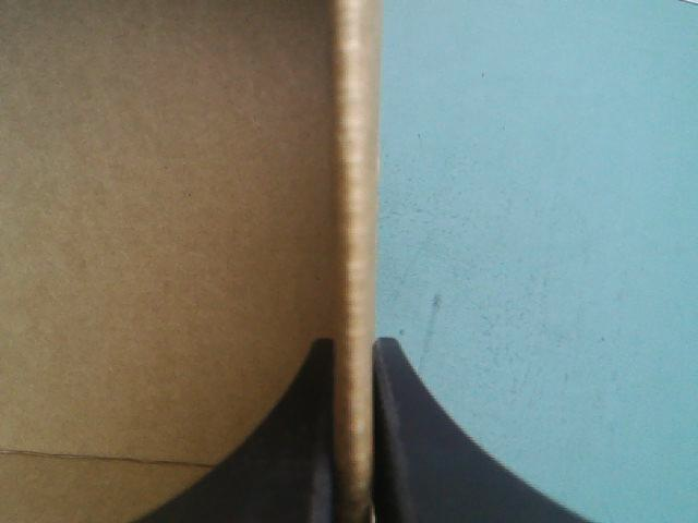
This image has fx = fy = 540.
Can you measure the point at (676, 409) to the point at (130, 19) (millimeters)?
446mm.

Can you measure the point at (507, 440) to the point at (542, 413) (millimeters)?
34mm.

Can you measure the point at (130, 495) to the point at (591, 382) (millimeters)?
346mm.

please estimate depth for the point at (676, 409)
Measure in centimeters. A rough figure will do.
41cm.

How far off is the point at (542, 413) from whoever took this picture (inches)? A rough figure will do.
16in.

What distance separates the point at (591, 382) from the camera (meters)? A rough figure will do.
0.41m.

